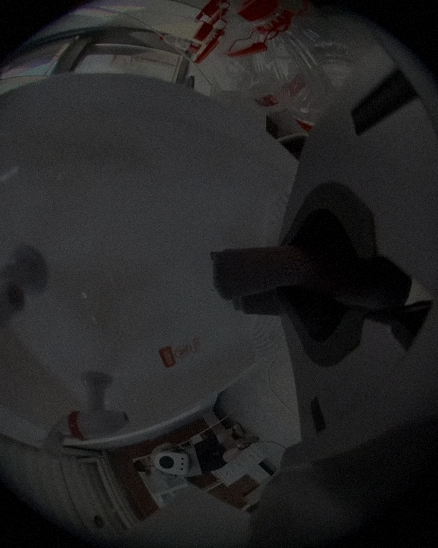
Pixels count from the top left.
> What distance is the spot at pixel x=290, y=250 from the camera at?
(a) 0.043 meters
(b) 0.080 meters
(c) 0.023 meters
b
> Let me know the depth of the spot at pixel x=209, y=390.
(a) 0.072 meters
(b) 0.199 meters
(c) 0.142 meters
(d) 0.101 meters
c
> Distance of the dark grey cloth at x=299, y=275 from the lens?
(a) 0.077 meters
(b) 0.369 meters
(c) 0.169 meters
a
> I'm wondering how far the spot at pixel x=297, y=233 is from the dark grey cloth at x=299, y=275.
0.027 meters.
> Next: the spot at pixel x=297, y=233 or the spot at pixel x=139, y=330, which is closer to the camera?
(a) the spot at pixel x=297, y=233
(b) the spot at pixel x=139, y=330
a
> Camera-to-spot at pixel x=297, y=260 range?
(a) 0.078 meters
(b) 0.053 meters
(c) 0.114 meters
a
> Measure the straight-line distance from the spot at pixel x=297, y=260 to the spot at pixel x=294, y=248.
0.009 meters.
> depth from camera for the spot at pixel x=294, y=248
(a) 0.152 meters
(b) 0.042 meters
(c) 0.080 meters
c
